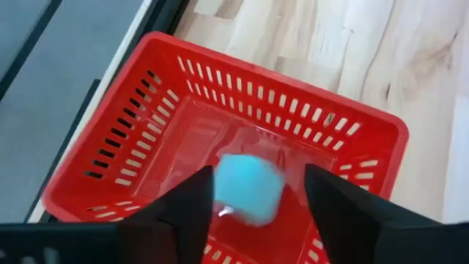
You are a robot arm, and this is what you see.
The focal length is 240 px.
Input: Forward distance along the gripper's pointing direction, fingertips to the blurred light blue block, in inches? Number only.
Output: 1.0
Input: In the picture from the camera on the wrist, what's the up/down difference between the blurred light blue block and the gripper's direction line, in inches?
Output: 0.9 down
